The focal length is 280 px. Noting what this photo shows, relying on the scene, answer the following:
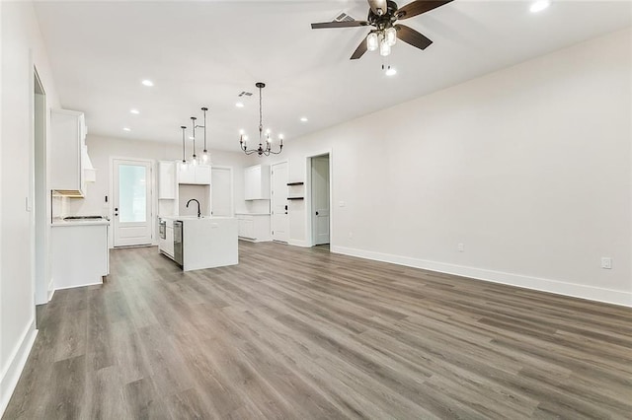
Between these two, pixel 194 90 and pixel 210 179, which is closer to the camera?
pixel 194 90

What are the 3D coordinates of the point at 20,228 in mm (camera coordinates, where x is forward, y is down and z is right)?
(2020, 133, -2153)

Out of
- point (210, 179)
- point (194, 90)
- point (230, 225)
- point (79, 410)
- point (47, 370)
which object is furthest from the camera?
point (210, 179)

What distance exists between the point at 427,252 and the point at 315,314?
8.90 feet

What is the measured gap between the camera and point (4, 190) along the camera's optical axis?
1.69 meters

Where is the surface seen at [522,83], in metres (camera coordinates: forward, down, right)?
(3.66, -1.68, 2.73)

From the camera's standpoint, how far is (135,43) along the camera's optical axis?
10.3ft

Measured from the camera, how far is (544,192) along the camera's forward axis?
3500mm

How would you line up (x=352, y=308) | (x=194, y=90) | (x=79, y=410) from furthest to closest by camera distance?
(x=194, y=90) > (x=352, y=308) > (x=79, y=410)

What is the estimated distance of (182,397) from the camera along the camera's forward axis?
5.20ft

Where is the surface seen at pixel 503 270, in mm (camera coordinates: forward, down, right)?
(3857, 845, 2602)

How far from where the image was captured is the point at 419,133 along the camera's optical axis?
4840 mm

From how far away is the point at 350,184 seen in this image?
6117 mm

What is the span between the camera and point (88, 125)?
6.29m

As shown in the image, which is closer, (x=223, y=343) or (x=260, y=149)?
(x=223, y=343)

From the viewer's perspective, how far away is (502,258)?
12.7ft

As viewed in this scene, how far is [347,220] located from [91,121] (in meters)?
5.96

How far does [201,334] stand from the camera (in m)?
2.38

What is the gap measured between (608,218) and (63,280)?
6.78 meters

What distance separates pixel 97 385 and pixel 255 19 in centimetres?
324

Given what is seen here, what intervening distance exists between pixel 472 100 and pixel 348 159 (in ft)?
8.68

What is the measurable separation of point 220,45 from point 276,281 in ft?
10.2

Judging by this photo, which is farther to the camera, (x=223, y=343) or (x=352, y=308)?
(x=352, y=308)
